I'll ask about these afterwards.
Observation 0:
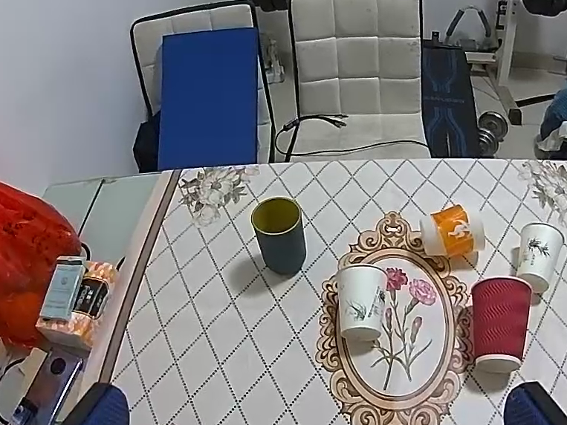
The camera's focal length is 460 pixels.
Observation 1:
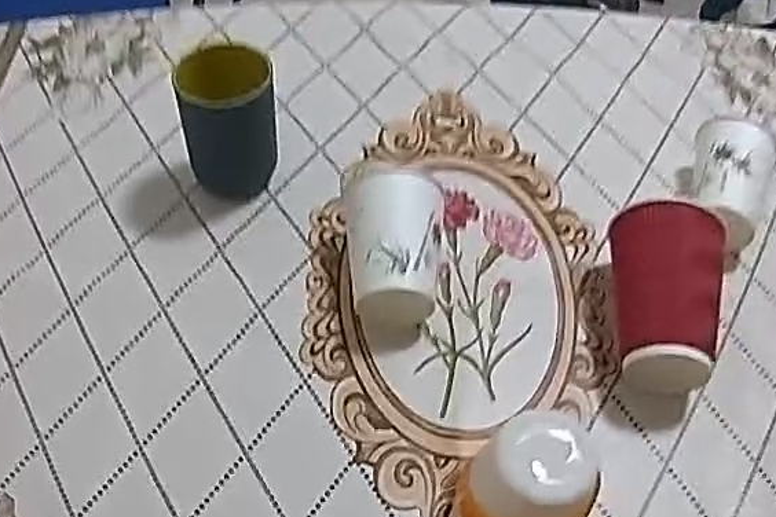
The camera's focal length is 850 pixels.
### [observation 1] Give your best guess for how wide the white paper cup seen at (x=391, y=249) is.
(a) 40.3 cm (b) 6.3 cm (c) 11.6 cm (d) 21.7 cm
(b) 6.3 cm

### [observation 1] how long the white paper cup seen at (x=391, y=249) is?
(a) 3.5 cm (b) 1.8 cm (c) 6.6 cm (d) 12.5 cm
(d) 12.5 cm

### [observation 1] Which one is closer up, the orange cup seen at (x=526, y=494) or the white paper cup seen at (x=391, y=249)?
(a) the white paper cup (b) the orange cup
(b) the orange cup

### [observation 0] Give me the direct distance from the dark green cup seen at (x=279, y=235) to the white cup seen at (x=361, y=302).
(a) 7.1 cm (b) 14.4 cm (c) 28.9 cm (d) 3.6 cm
(b) 14.4 cm

